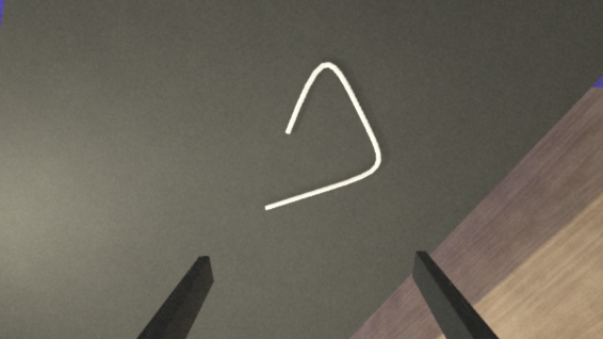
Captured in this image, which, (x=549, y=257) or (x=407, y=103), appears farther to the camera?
(x=549, y=257)

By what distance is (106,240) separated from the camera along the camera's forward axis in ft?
1.256

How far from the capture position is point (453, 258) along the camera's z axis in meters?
0.603

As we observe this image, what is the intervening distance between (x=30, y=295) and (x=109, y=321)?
0.139 meters

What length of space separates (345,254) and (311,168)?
0.147 metres

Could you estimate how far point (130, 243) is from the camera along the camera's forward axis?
381 mm

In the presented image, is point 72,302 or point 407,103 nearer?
point 407,103

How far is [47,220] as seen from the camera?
0.378 m

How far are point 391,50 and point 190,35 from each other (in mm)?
235

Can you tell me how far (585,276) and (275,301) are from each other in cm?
51.2

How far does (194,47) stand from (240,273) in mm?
331

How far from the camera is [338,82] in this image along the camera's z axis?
0.277m

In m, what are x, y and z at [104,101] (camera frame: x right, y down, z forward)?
(-0.251, -0.088, 0.308)

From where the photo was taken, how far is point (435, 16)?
9.67 inches

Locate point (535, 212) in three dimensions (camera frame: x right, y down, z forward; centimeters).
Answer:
(50.4, 9.2, 47.9)

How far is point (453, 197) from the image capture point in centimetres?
31.4

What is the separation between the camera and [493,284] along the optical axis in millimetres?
485

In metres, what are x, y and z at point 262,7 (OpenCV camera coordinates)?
(-0.042, -0.181, 0.257)

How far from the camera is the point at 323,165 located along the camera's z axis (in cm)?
31.3

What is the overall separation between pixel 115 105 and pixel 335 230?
340mm
